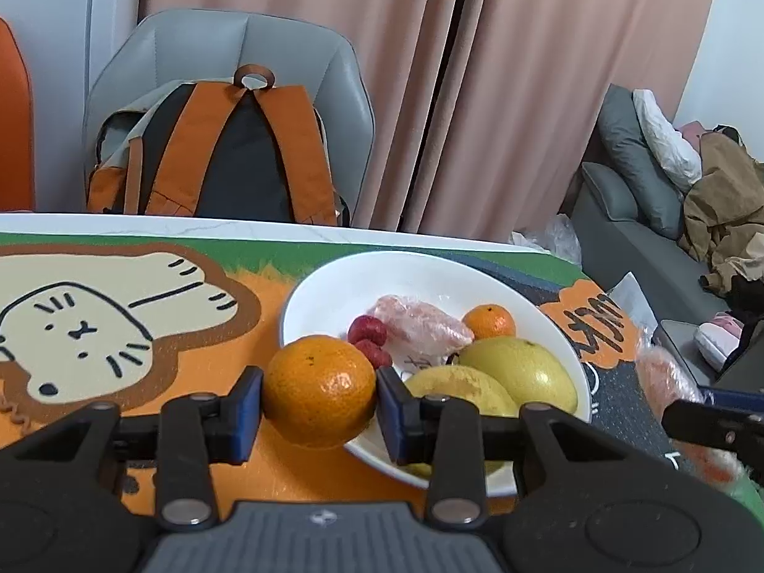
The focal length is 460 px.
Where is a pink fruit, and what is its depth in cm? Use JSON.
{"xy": [369, 328], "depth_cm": 29.7}
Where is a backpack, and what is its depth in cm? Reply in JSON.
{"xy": [204, 149], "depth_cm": 61.7}
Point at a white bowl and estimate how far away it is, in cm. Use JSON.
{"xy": [342, 288], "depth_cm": 32.3}
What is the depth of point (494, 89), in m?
1.51
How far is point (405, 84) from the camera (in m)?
1.46
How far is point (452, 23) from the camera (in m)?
1.38
